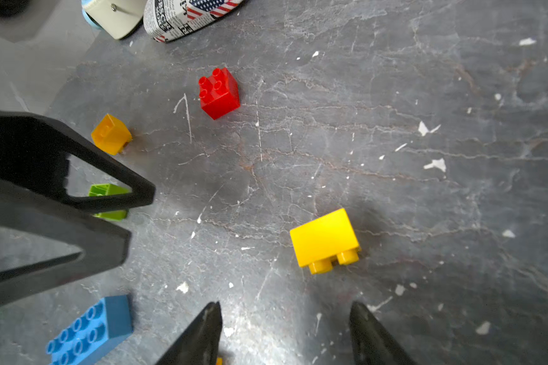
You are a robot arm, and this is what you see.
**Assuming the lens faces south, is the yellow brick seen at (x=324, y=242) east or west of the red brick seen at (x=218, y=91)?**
West.

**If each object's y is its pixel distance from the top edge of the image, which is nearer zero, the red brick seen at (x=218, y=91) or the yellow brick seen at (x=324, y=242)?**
The red brick.

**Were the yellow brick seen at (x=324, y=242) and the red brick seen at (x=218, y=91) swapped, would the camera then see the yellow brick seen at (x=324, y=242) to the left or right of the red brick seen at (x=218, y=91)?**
Left.

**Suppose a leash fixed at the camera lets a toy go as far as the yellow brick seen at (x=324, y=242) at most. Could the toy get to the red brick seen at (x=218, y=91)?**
No.

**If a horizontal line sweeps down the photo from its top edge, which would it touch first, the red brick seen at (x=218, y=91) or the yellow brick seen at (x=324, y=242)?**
The red brick.

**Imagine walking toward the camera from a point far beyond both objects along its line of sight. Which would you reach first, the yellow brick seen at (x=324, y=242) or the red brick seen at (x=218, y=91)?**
The red brick.

